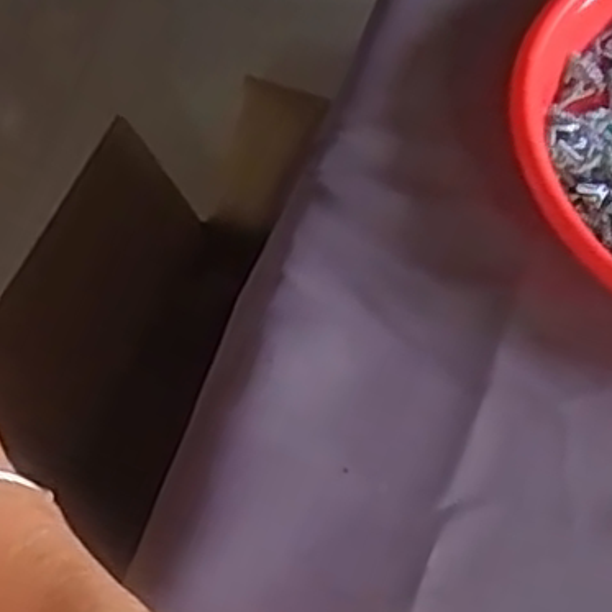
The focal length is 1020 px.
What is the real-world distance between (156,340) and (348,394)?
1.620ft

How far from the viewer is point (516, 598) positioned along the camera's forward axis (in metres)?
0.34

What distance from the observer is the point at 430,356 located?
0.39 meters

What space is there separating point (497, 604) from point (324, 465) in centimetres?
7.9

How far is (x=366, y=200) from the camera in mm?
428

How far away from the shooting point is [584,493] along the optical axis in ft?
1.17

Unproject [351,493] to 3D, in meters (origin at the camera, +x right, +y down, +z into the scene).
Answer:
(0.017, 0.067, 0.360)

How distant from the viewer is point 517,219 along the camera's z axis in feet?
1.37

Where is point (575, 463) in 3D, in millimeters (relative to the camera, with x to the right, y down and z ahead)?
(99, 58, 363)

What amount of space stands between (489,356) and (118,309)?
50.9 cm

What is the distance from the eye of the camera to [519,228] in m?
0.41

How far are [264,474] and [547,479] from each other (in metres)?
0.10

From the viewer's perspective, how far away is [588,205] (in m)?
0.41

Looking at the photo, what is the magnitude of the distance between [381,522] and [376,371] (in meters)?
0.06

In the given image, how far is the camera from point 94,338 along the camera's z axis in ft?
2.80

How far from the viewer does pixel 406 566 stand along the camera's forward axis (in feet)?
1.13

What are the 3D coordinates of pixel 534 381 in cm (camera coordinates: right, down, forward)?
(8.7, 2.9, 38.0)
